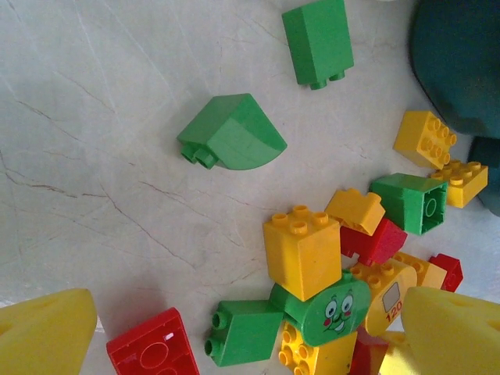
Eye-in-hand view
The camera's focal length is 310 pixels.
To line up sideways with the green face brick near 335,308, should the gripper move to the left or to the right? right
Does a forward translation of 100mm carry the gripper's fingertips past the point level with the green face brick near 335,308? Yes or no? yes
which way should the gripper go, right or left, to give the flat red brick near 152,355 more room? right
